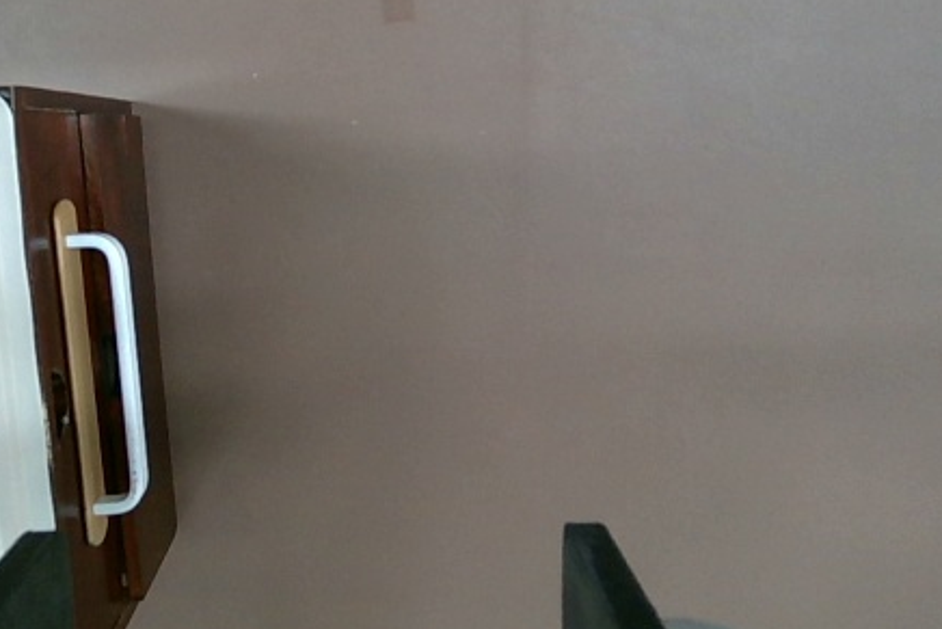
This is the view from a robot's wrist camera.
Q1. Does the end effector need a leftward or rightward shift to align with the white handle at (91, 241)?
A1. Left

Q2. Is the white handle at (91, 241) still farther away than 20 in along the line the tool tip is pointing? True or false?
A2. False

